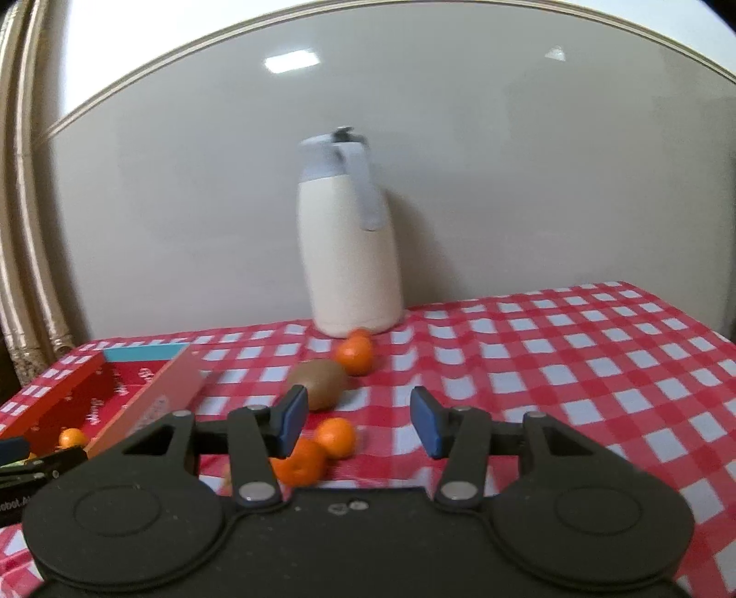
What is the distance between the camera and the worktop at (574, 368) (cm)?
29.8 cm.
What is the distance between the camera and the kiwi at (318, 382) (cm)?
30.2 cm.
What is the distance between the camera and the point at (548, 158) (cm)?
47.4 cm.
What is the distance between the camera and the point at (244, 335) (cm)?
52.3 cm.
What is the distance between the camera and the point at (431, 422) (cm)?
10.0 cm.
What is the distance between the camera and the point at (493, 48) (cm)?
41.6 cm.
